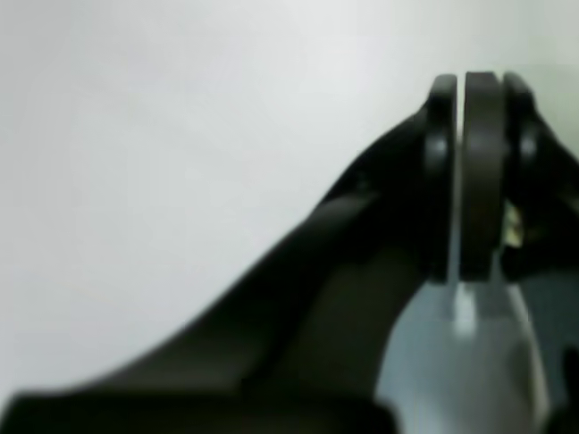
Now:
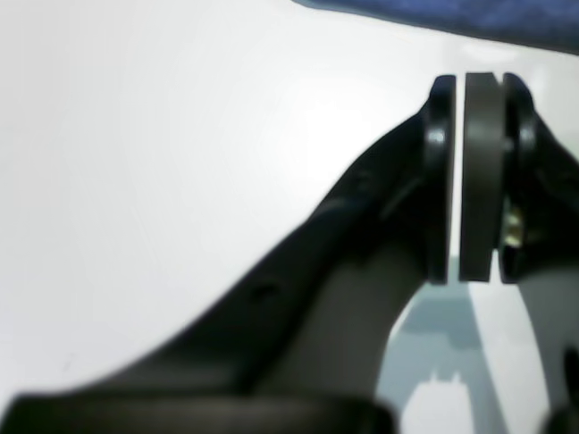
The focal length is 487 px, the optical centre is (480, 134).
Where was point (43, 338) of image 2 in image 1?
out of view
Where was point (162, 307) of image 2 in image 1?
[28, 189]
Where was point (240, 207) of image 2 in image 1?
[129, 47]
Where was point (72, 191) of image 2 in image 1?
out of view
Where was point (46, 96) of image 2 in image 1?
out of view
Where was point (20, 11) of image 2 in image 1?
out of view
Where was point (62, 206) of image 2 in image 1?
out of view
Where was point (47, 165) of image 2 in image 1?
out of view
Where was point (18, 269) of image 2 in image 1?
out of view
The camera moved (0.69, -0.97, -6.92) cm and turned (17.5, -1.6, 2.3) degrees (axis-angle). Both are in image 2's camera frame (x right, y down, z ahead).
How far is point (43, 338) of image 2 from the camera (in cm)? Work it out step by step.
Match in image 1: out of view, so can't triangulate
Depth by eye ≈ 19.0 cm
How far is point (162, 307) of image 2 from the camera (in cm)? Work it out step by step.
Match in image 1: (28, 189)
Lens distortion: too large to triangulate
Depth by eye ≈ 19.6 cm
